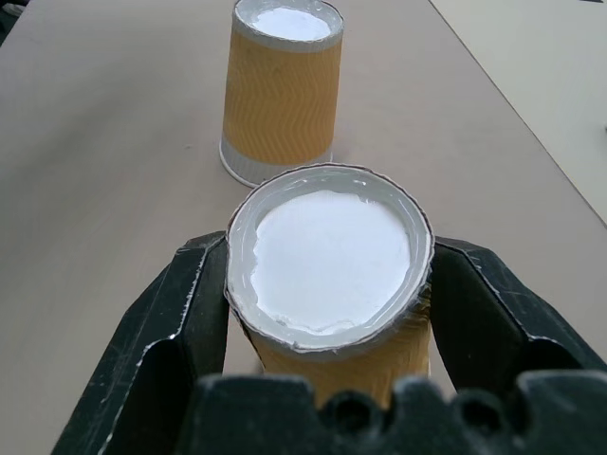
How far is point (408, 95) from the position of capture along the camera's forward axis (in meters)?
0.325

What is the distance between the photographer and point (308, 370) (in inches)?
3.24

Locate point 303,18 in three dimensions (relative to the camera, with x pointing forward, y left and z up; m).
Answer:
(0.183, -0.003, 0.104)

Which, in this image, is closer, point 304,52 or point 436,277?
point 436,277

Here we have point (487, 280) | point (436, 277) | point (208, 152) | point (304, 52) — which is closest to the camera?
point (487, 280)

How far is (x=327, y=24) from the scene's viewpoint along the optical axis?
0.185m

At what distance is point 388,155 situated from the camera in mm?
268

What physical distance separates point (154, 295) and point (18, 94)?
0.869ft

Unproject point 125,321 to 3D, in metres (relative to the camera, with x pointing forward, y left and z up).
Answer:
(0.064, 0.030, -0.016)

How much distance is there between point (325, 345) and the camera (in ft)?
0.254

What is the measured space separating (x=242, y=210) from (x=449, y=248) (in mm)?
54

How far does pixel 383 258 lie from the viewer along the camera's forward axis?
9.3 centimetres

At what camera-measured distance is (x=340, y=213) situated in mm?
103

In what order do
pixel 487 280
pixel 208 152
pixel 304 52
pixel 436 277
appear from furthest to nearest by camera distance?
pixel 208 152, pixel 304 52, pixel 436 277, pixel 487 280

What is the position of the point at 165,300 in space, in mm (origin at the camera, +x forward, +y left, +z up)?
(66, 24, -13)

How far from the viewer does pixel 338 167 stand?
0.108 meters

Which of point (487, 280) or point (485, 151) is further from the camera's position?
point (485, 151)

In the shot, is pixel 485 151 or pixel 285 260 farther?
pixel 485 151

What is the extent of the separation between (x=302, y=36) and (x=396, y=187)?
10.9cm

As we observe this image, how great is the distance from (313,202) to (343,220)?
0.011 metres

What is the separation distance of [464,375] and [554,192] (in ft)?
0.838

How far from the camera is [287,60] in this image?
17.5cm
